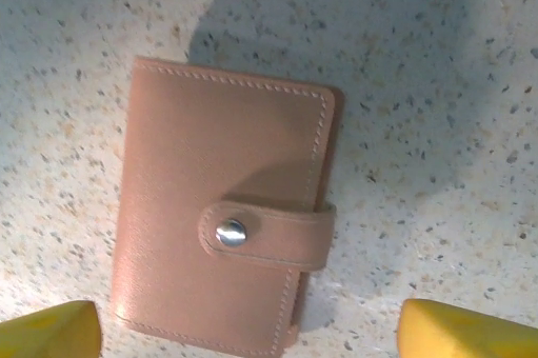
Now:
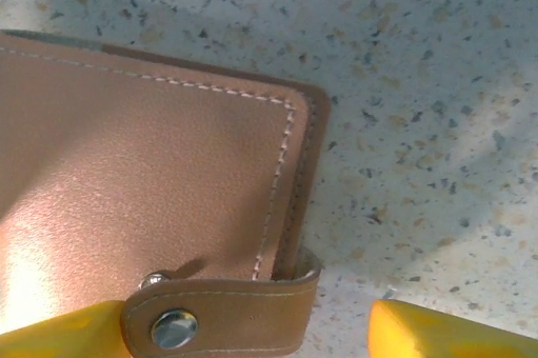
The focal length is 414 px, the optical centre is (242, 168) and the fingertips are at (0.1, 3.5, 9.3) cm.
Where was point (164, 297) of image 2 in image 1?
[227, 210]
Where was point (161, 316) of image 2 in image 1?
[224, 222]
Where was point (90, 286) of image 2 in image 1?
[180, 206]
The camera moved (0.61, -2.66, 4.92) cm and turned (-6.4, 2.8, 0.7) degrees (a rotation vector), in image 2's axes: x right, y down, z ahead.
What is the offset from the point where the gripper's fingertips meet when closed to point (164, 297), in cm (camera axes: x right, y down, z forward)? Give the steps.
Match in image 1: (227, 210)
Lens distortion: small
With the camera's turn undone = (227, 210) rotated by (6.4, -2.8, -0.7) degrees = (207, 164)
Shift in y = 164 - 297 = -133 px
Pixels from centre = 164 - 168 = -4 px
Depth = (focal length * move down - pixels from centre * move ahead) / shift = (414 * (-2.66) - (-4) * 4.92) / (-133) = (-1101.24 - (-19.68)) / (-133) = -1081.56 / (-133) = 8.1 cm
Right of the camera = (x - centre x) * depth / focal length = (164 - 242) * 8.1 / 414 = -1.5 cm
Down from the camera = (y - centre y) * depth / focal length = (297 - 168) * 8.1 / 414 = 2.5 cm
From the fingertips = (right, down, depth) - fingertips = (-1.5, 2.5, 8.1) - (0.1, 3.5, 9.3) = (-1.6, -1.0, -1.2) cm
Would closing now pinch that exact spot? maybe
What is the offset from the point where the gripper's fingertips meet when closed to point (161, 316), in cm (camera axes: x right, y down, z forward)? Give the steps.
Match in image 1: (224, 222)
Lens distortion: small
With the camera's turn undone = (224, 222) rotated by (6.4, -2.8, -0.7) degrees = (204, 176)
Shift in y = 176 - 316 = -140 px
Pixels from centre = 176 - 168 = 8 px
Depth = (focal length * move down - pixels from centre * move ahead) / shift = (414 * (-2.66) - 8 * 4.92) / (-140) = (-1101.24 - 39.36) / (-140) = -1140.6 / (-140) = 8.1 cm
Right of the camera = (x - centre x) * depth / focal length = (161 - 242) * 8.1 / 414 = -1.6 cm
Down from the camera = (y - centre y) * depth / focal length = (316 - 168) * 8.1 / 414 = 2.9 cm
From the fingertips = (right, down, depth) - fingertips = (-1.6, 2.9, 8.1) - (0.1, 3.5, 9.3) = (-1.7, -0.6, -1.2) cm
Would closing now pinch that exact spot? maybe
